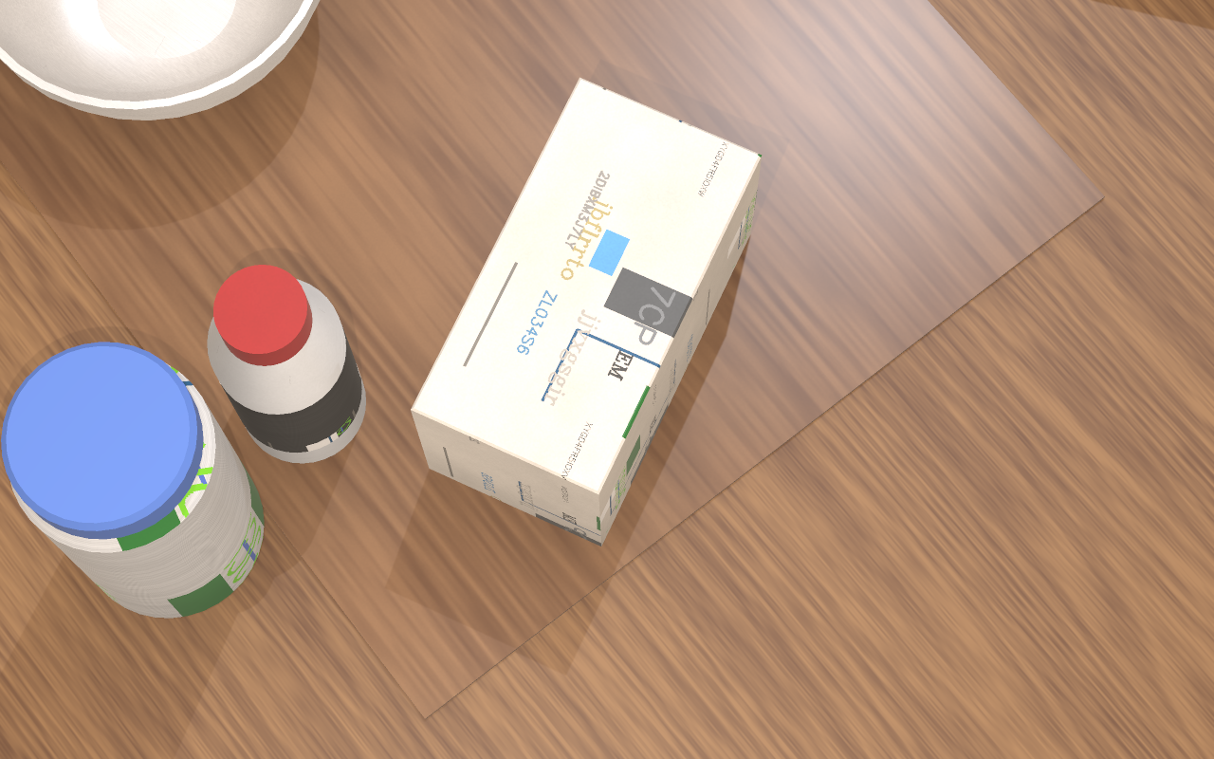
Is the camera closer to the surface at (16,202) than to the jar at (133,479)?
No.

Along the viewing direction, how far away is the bottle at (285,364) in cm?
77.6

What's the depth to the box at (588,311) in cm?
79.4

What distance separates the surface at (777,281) from the camera in cm?
87.8

